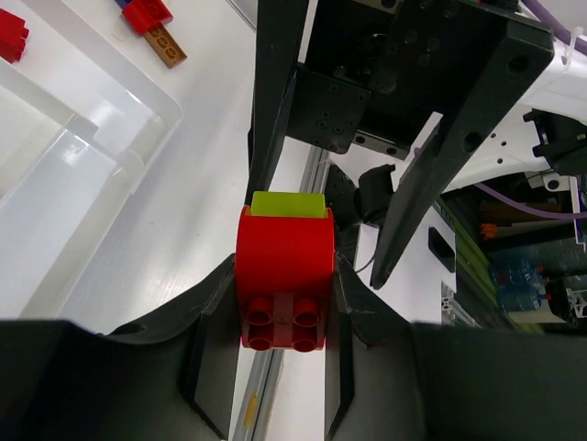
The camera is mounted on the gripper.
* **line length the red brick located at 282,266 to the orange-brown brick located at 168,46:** 47.4 centimeters.
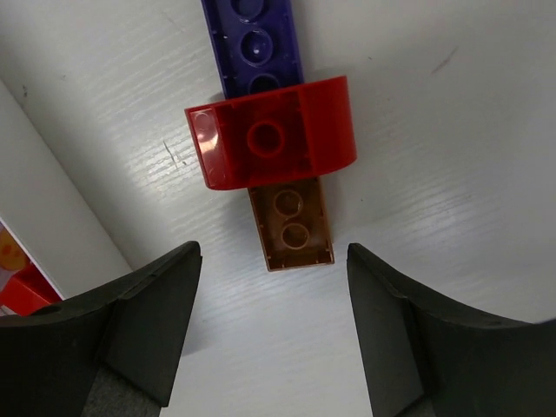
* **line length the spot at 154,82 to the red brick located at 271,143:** 6.4 centimeters.
